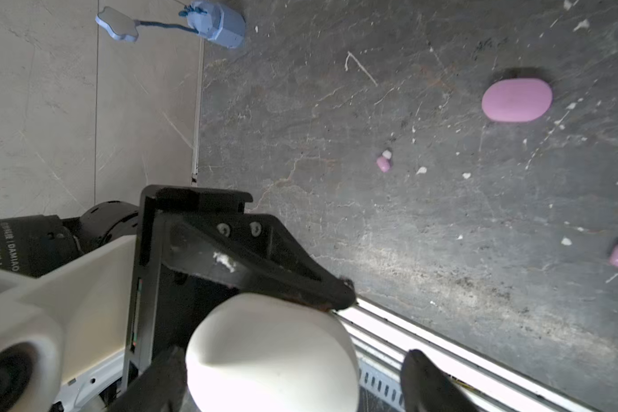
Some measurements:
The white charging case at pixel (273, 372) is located 0.009 metres from the end effector's fingertips.
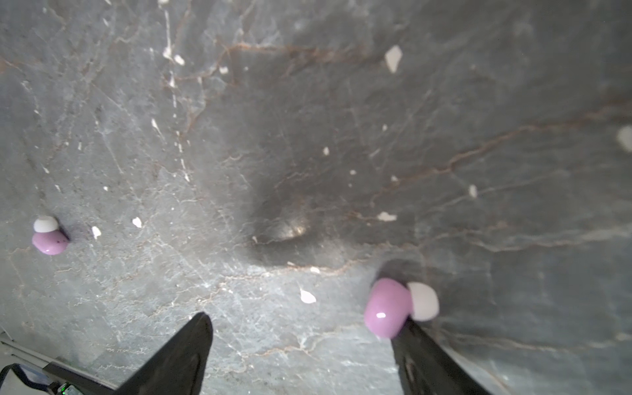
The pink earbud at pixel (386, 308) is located 0.037 metres from the end effector's fingertips.
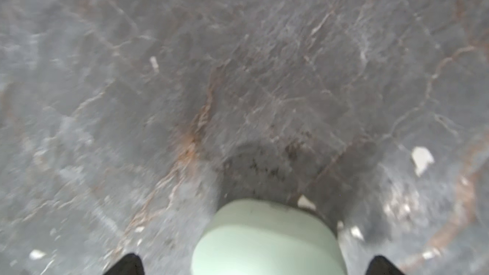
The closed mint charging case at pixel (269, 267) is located 0.010 metres from the end effector's fingertips.
